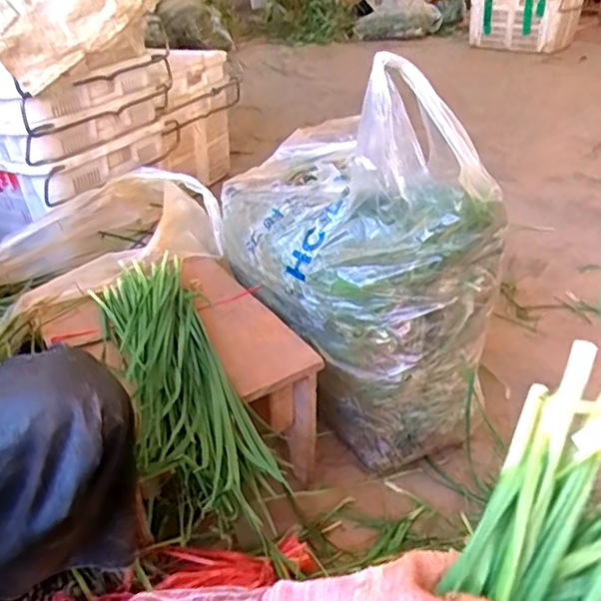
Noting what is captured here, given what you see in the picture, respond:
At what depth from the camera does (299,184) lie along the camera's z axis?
3.582 ft

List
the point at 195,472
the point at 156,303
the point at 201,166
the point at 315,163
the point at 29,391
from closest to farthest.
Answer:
the point at 29,391, the point at 195,472, the point at 156,303, the point at 315,163, the point at 201,166

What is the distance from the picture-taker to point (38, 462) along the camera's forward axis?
1.611 ft

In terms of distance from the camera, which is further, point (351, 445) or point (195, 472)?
point (351, 445)

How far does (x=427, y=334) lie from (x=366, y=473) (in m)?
0.300

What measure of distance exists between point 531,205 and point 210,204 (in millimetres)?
1253

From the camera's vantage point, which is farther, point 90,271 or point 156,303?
point 90,271

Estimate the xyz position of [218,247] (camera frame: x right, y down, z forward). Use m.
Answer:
(-0.161, -0.104, 1.154)

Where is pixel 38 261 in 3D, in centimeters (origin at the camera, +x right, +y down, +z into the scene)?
(-54.5, -8.2, 123.1)

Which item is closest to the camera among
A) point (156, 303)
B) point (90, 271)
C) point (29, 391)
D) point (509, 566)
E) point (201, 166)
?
point (509, 566)

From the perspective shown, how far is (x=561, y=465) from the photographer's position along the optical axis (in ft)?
0.834

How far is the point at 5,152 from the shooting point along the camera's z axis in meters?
1.210

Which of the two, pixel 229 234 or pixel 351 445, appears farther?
pixel 229 234

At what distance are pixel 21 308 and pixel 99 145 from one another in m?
0.516

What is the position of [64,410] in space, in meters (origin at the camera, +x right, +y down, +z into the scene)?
(-0.200, 0.094, 0.502)

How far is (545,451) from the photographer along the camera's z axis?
0.841 feet

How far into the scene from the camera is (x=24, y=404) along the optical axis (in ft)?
1.626

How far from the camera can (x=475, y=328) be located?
0.930m

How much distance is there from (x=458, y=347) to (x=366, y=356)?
15.0cm

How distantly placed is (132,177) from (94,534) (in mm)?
772

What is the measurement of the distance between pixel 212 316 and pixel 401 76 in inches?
18.41

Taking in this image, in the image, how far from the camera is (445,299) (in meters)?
0.881

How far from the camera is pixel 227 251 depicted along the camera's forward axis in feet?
3.689
